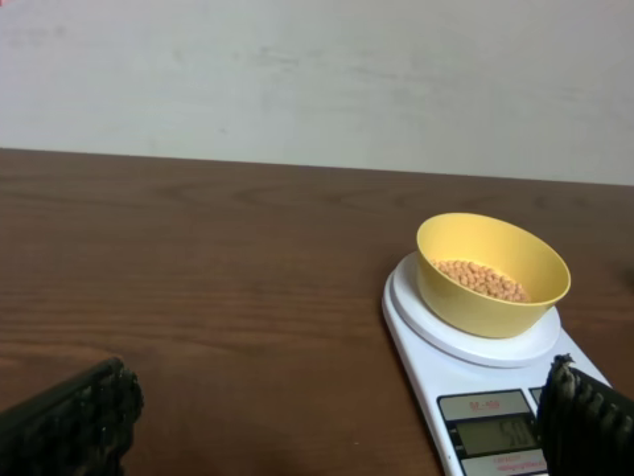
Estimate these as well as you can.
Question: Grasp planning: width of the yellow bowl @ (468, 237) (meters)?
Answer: around 0.112m

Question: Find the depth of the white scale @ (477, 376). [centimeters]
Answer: around 30.2cm

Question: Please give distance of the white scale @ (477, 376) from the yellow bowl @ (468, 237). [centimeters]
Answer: around 12.9cm

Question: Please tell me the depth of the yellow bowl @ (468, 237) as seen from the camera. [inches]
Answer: around 15.1in

